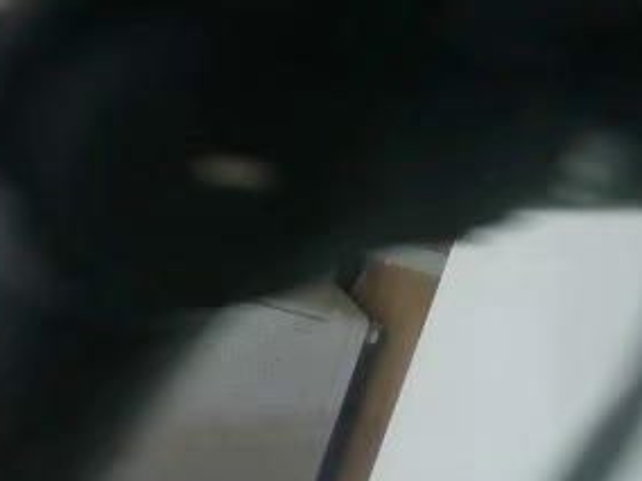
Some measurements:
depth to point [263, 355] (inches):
133.6
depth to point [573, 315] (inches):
28.3
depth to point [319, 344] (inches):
134.9
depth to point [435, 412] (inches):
33.6
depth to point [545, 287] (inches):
29.9
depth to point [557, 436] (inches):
27.5
